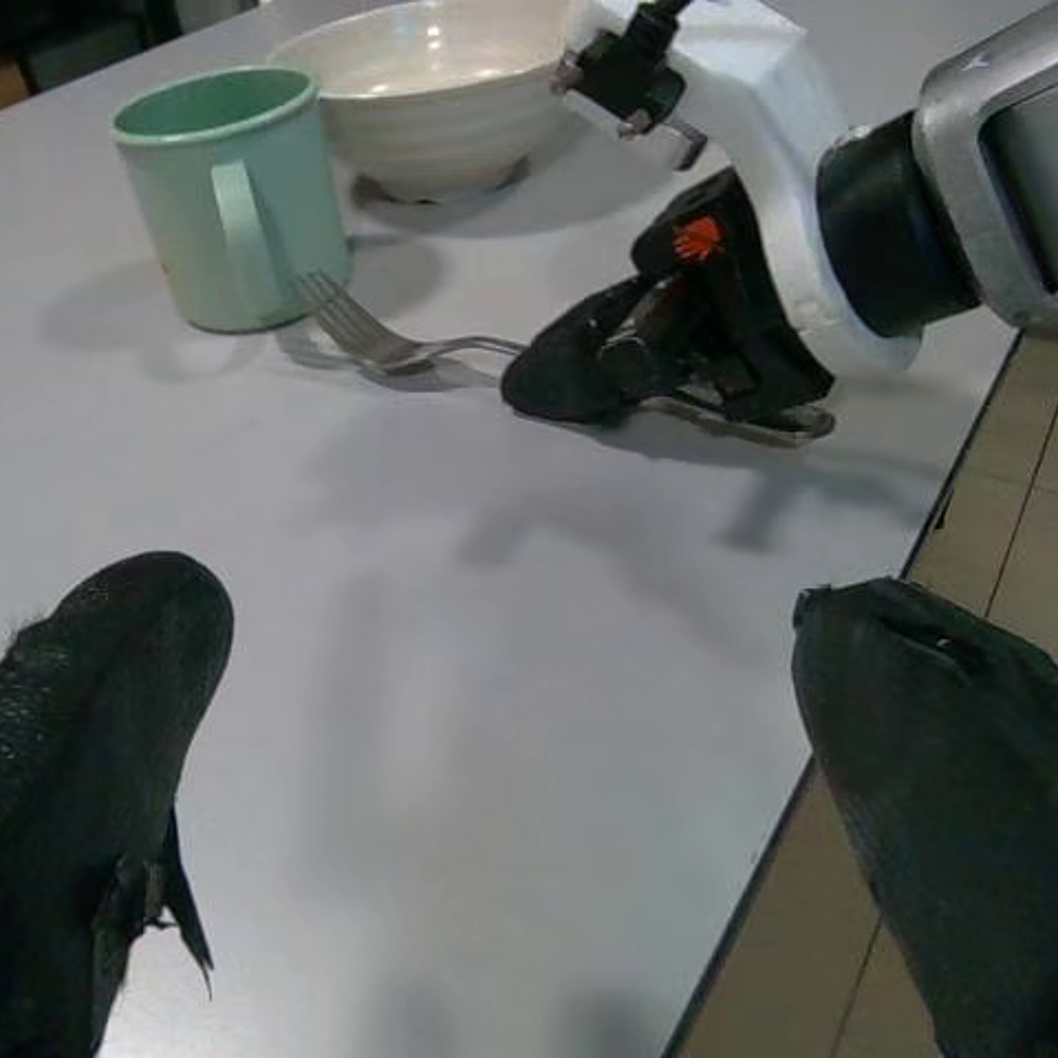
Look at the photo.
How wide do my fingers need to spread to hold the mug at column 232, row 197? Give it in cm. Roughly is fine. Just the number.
7

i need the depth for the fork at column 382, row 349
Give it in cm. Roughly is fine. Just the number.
34

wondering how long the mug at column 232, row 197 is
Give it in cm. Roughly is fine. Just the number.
11

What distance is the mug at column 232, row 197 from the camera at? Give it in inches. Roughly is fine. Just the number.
12

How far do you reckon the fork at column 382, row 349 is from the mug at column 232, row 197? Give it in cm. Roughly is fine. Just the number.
7

